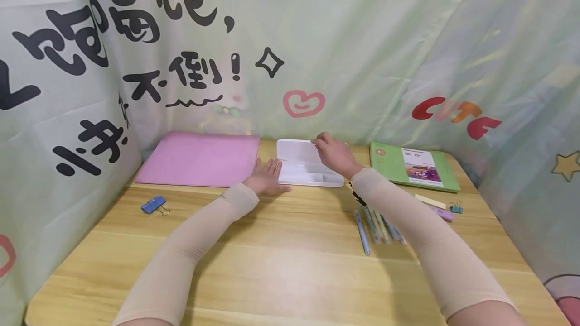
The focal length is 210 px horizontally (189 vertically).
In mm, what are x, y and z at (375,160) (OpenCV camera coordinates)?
(276, -7, 658)

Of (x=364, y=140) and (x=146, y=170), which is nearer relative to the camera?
(x=146, y=170)

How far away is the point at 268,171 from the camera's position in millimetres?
594

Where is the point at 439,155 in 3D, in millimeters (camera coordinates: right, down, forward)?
(490, -27, 681)

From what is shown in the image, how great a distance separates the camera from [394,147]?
0.704 metres

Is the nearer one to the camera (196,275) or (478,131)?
(196,275)

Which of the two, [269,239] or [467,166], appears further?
[467,166]

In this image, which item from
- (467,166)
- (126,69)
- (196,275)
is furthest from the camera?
(467,166)

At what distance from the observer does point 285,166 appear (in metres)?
0.643

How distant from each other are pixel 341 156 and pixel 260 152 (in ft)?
0.949

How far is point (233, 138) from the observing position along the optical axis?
748 millimetres

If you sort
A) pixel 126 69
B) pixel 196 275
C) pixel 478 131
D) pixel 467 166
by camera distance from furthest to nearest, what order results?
pixel 467 166, pixel 478 131, pixel 126 69, pixel 196 275

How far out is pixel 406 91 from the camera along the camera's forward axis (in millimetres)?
561

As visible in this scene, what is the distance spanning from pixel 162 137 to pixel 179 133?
0.195 ft

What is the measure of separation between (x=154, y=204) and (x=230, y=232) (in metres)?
0.214

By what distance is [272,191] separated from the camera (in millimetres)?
522

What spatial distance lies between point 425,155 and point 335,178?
0.321 meters

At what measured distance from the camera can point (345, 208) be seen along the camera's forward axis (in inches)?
22.20

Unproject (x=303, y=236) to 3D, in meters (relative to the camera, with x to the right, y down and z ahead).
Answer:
(0.041, 0.192, 0.498)

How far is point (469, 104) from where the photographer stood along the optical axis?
0.587 m

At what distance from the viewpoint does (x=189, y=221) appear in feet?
1.286

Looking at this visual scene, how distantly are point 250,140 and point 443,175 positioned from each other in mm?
610

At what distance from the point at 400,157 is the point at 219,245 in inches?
23.37
